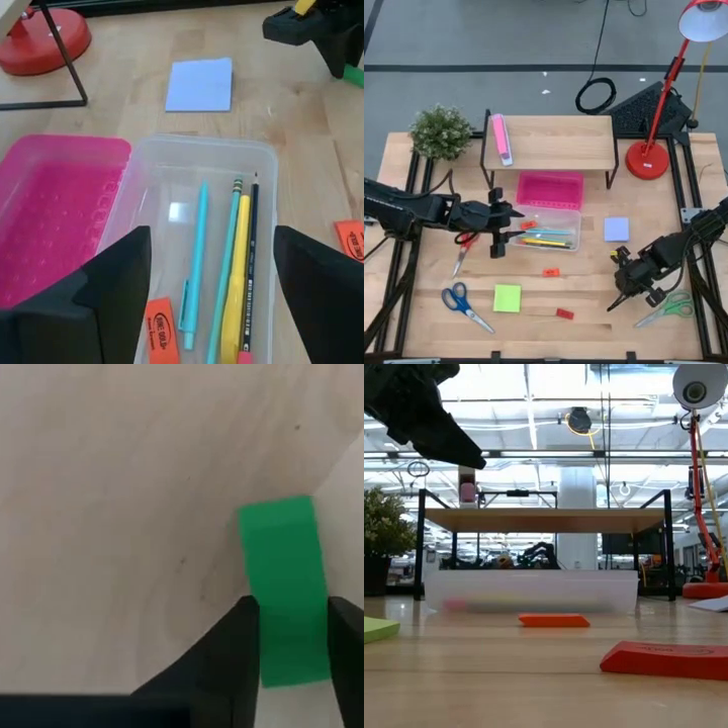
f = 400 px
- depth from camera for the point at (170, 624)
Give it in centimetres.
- roughly 11.8 centimeters
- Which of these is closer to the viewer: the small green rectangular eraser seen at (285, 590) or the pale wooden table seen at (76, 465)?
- the small green rectangular eraser
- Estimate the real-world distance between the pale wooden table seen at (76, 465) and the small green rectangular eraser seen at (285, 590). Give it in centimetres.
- roughly 6.9 centimeters
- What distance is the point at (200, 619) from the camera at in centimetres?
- roughly 11.6 centimeters
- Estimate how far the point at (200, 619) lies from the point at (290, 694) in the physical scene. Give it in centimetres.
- roughly 3.3 centimeters
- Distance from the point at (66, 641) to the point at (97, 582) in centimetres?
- roughly 2.1 centimeters
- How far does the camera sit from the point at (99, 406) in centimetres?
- roughly 11.8 centimeters
